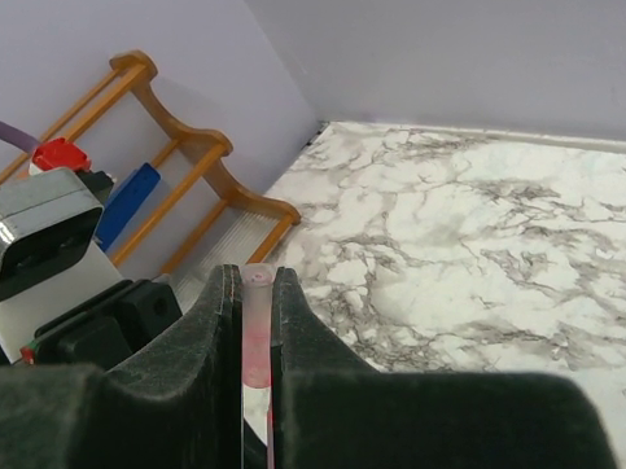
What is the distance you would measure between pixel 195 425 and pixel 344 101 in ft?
2.723

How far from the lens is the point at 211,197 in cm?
83.7

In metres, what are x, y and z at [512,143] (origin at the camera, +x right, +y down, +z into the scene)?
(0.247, -0.114, 0.641)

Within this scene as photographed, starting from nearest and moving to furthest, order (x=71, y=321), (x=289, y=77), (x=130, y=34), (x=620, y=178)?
(x=71, y=321) < (x=620, y=178) < (x=130, y=34) < (x=289, y=77)

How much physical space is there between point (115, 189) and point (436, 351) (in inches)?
19.38

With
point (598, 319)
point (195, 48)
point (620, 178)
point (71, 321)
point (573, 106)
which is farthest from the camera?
point (195, 48)

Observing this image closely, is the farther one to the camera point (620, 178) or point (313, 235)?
point (313, 235)

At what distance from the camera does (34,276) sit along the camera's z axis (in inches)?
7.28

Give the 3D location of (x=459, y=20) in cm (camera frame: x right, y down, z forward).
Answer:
(16.5, -24.3, 57.5)

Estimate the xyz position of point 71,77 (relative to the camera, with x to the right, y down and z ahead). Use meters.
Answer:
(-0.330, -0.216, 0.665)

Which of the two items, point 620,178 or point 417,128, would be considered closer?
point 620,178

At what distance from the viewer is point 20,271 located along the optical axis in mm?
174

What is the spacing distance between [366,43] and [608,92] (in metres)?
0.312

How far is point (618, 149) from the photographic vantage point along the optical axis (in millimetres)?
556

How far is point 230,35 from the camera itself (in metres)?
0.800

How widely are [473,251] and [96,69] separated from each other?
552mm

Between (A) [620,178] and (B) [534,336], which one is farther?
(A) [620,178]

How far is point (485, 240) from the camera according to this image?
0.563m

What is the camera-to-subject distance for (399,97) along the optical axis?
75.0cm

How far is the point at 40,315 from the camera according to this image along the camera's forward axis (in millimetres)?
192

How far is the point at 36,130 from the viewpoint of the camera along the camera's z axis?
65.3 cm

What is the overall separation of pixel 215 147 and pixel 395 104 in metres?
0.283

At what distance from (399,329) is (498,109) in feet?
1.027
